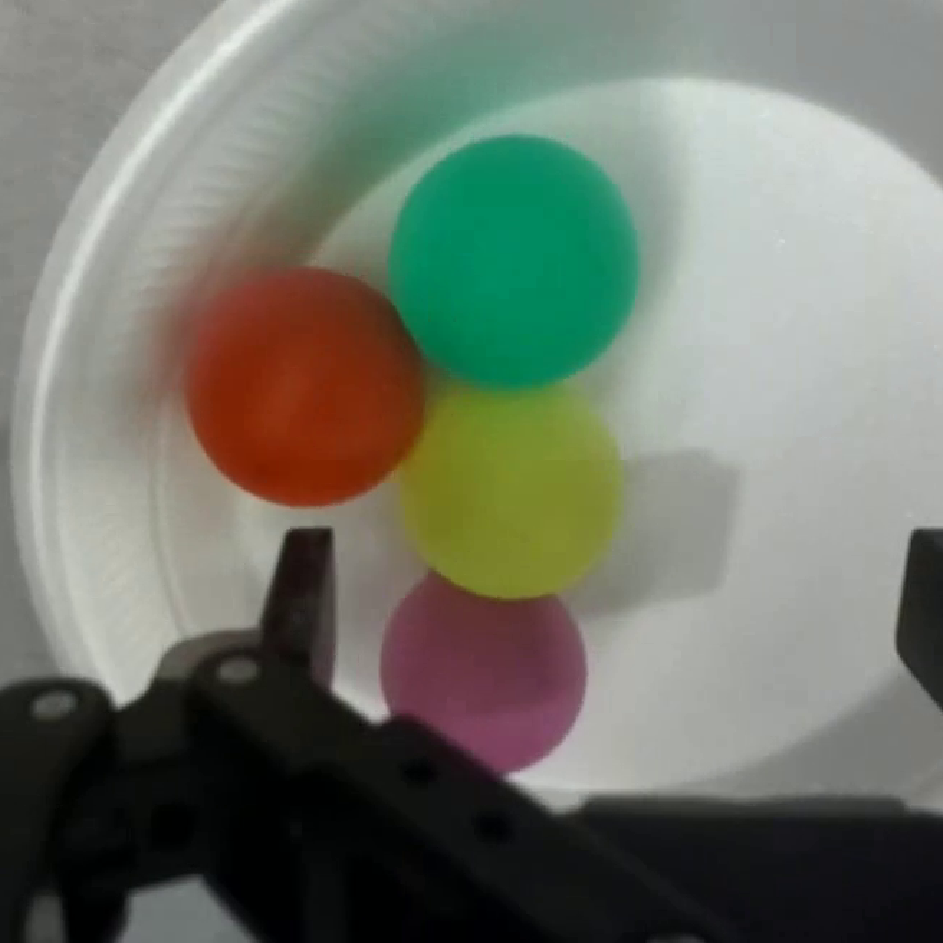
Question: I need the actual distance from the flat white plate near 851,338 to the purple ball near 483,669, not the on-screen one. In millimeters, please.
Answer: ~90 mm

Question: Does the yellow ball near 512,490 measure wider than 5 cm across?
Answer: No

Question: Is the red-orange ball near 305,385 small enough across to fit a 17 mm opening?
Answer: No

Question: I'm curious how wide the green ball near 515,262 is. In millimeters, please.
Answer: ~38 mm

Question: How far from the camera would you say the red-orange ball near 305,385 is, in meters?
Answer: ~0.159 m

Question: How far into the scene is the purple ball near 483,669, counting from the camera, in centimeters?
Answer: ~18.7 cm

